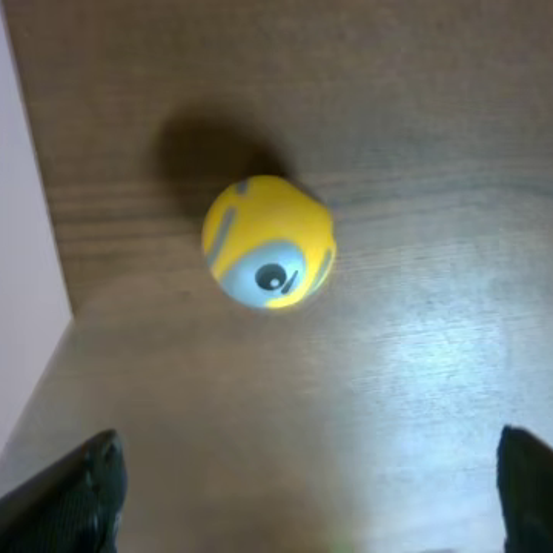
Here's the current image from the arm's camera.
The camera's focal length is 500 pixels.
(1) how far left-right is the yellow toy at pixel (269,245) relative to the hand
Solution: For the yellow toy at pixel (269,245): 0.012 metres to the left.
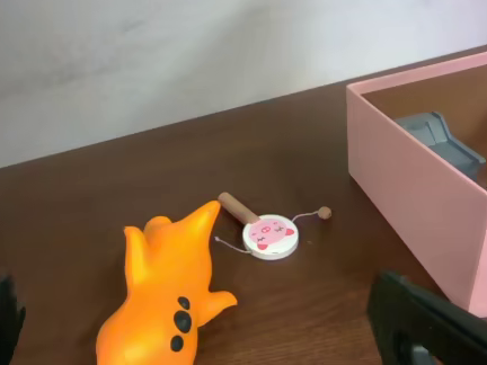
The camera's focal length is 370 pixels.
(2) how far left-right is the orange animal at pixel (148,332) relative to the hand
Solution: For the orange animal at pixel (148,332): 0.029 metres to the left.
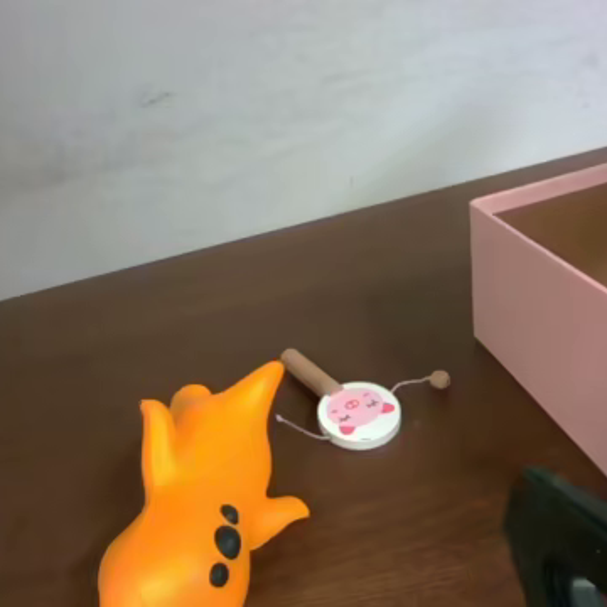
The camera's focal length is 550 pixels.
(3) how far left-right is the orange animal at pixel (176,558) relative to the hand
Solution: For the orange animal at pixel (176,558): 0.029 metres to the left.
